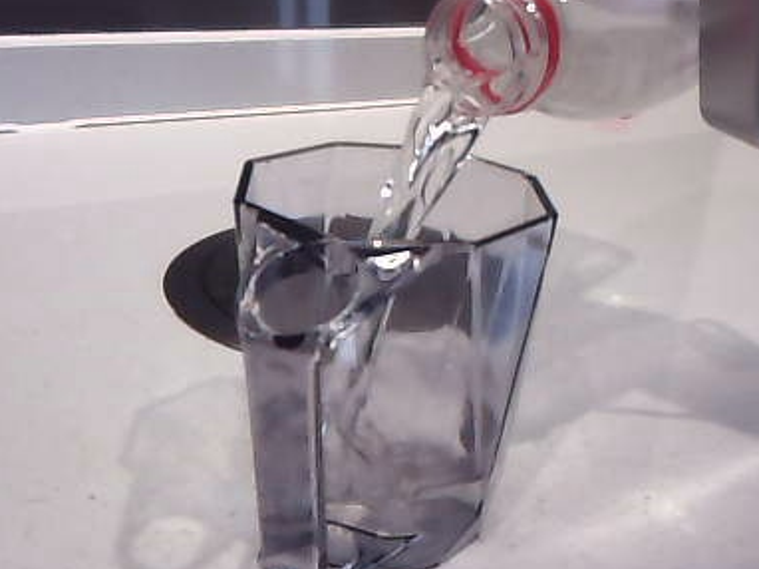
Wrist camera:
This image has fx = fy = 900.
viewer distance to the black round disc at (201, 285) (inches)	16.1
